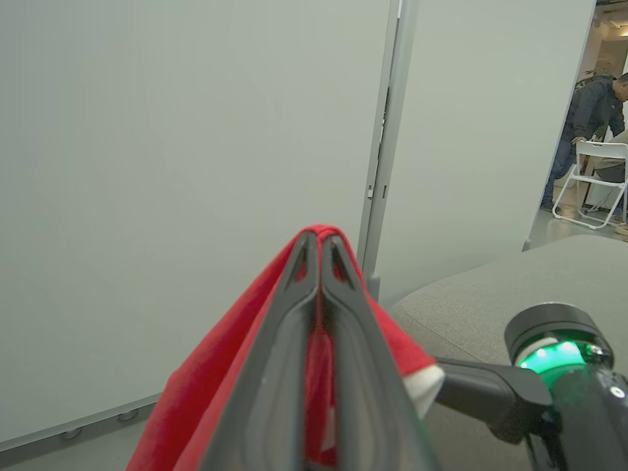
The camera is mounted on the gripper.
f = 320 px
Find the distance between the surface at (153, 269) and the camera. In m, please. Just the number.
0.568
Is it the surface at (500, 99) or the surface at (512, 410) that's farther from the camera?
surface at (500, 99)
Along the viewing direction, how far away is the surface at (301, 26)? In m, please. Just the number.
0.566
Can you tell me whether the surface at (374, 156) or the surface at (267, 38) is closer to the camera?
surface at (267, 38)
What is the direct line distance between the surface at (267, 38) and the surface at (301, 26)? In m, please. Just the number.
0.075
